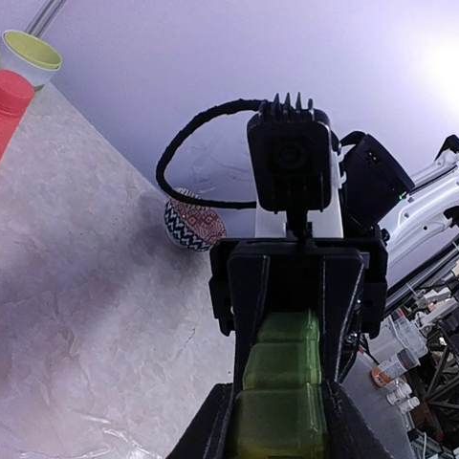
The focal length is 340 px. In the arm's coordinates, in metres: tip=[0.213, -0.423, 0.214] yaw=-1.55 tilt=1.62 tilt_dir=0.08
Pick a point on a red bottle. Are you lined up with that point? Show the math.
Red bottle: at (9, 95)
Going straight down, the gripper lands at: (276, 397)
Error right in the image: about -0.255 m
Error up in the image: about 0.192 m
Image right, in the arm's axes = (cos(yaw), sin(yaw)) = (cos(-1.55), sin(-1.55)) = (0.021, -1.000)
Image up, in the arm's axes = (-sin(yaw), cos(yaw)) = (1.000, 0.021)
Move = error right * image right + error up * image up = -0.255 * (0.021, -1.000) + 0.192 * (1.000, 0.021) = (0.187, 0.259) m
New position = tip + move = (0.213, -0.423) + (0.187, 0.259) = (0.400, -0.164) m
Distance to move = sqrt(0.187^2 + 0.259^2) = 0.319 m
Lined up (within 0.02 m)? 0.319 >= 0.02, so no
